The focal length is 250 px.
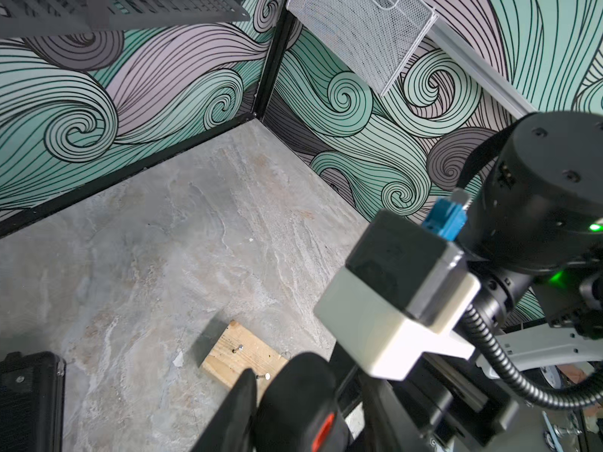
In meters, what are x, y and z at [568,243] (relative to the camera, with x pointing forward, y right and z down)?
(0.117, 0.128, 0.008)

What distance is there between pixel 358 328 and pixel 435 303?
2.6 centimetres

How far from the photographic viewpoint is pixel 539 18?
414 mm

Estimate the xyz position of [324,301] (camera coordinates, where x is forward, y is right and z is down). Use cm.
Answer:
(9.9, 0.9, 2.8)

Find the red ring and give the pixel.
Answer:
(323, 430)

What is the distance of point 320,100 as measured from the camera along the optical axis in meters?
0.710

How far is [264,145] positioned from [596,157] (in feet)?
2.256

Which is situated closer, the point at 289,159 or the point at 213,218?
the point at 213,218

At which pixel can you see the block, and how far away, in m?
(227, 361), 0.390 m

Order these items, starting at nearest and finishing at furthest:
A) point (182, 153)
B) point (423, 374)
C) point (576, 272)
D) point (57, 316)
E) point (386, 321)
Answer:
point (386, 321), point (423, 374), point (576, 272), point (57, 316), point (182, 153)

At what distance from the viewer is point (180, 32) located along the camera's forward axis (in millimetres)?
467

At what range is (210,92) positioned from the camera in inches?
24.74

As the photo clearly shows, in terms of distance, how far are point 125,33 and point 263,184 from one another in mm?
353

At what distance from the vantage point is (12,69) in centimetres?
32.2

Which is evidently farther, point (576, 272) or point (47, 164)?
point (47, 164)

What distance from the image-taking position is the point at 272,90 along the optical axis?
2.509ft

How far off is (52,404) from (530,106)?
847mm

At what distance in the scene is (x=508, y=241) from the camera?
136 mm

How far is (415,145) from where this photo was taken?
64.9 cm
